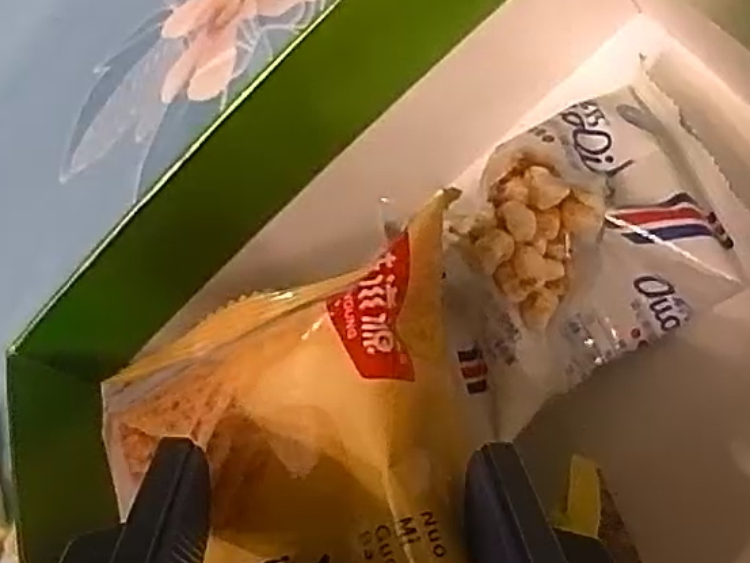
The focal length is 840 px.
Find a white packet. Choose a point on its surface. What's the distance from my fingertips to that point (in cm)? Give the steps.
Where the fingertips would meet: at (342, 480), depth ≈ 12.9 cm
White packet: at (661, 243), depth ≈ 15.5 cm
Ahead = object depth - fingertip depth = 15.5 - 12.9 = 2.6 cm
Right of the fingertips ≈ 6.3 cm
Down from the fingertips ≈ -3.8 cm
Straight-line distance = √(ahead² + right² + down²) = √(2.6² + 6.3² + (-3.8)²) = 7.8 cm
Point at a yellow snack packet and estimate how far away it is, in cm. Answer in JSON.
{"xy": [322, 402], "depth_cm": 11.8}
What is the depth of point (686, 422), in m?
0.166
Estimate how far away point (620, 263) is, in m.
0.157
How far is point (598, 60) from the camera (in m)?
0.221
